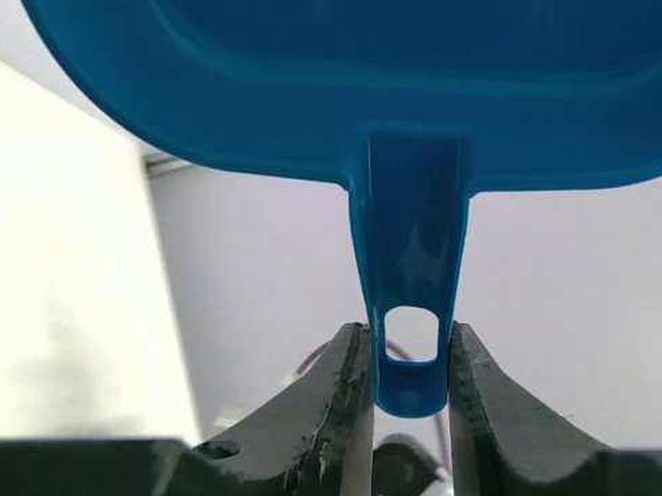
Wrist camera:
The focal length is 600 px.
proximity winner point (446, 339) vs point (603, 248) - point (446, 339)
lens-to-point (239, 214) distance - 39.9 inches
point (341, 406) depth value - 3.5 inches
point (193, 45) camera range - 4.8 inches
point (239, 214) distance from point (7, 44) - 15.7 inches
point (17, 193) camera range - 26.6 inches
